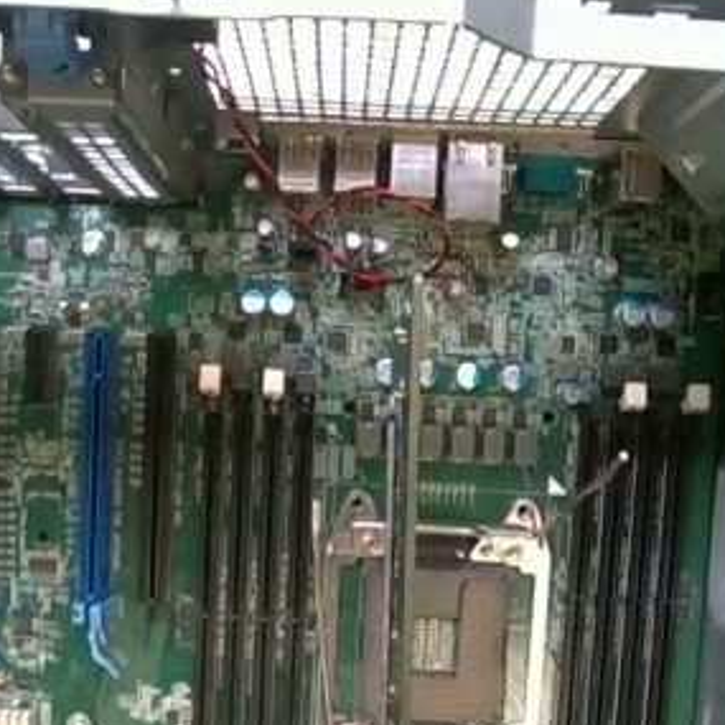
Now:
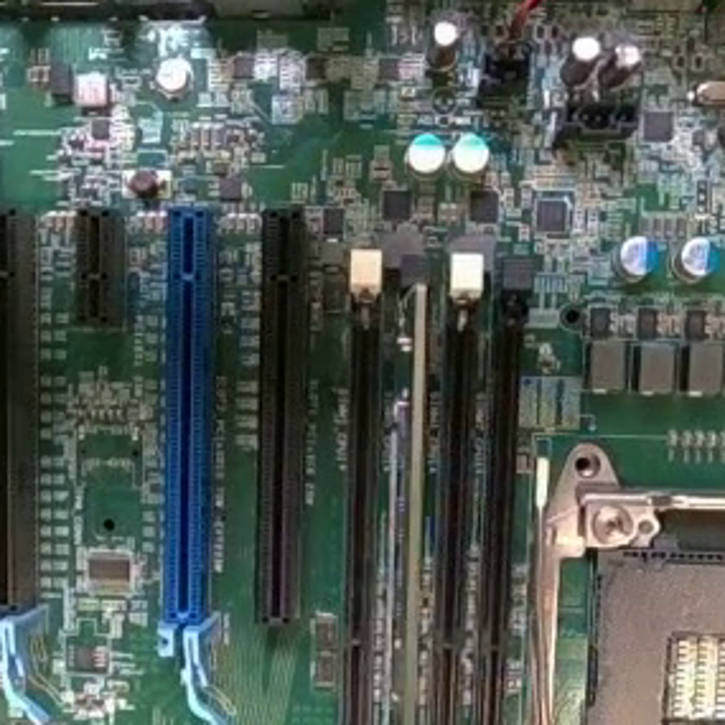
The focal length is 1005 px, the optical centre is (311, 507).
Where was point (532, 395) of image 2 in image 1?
[323, 457]
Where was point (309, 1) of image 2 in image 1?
[181, 198]
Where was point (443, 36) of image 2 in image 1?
[264, 229]
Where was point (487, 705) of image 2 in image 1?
[290, 659]
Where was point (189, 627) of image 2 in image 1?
[94, 604]
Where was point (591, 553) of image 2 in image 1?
[359, 561]
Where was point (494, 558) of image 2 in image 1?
[296, 562]
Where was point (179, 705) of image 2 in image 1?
[87, 658]
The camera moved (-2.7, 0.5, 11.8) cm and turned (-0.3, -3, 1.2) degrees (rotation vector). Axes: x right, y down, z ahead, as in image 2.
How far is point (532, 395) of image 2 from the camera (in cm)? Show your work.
Same point in image 1: (323, 457)
Lens distortion: small
With the camera's turn undone = (323, 457) rotated by (0.3, 3, -1.2) degrees = (375, 451)
Shift in x = 375 − 532 = -157 px
Pixels from centre = 375 − 311 = 64 px
Depth = (focal length × move right − pixels from centre × move ahead) / shift = (1005 × (-2.7) − 64 × 11.8) / (-157) = (-2713.5 − 755.2) / (-157) = -3468.7 / (-157) = 22.1 cm
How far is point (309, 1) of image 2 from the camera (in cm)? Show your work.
Same point in image 1: (181, 198)
Lens distortion: small
With the camera's turn undone = (181, 198) rotated by (0.3, 3, -1.2) degrees = (228, 196)
Shift in y = 196 − 1 = 195 px
Pixels from centre = 196 − 507 = -311 px
Depth = (focal length × move down − pixels from centre × move ahead) / shift = (1005 × 0.5 − (-311) × 11.8) / 195 = (502.5 − (-3669.8)) / 195 = 4172.3 / 195 = 21.4 cm
